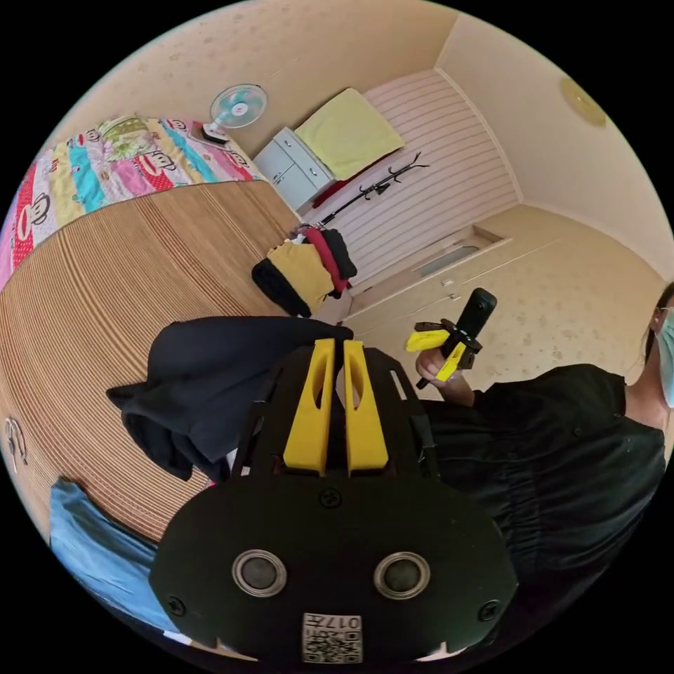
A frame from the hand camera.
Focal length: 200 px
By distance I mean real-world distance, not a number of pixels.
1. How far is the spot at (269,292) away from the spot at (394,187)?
106.6 in
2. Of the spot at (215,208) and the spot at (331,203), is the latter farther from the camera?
yep
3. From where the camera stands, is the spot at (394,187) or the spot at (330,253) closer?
the spot at (330,253)
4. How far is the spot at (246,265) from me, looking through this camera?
34.5 in
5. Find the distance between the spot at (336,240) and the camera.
43.8 in
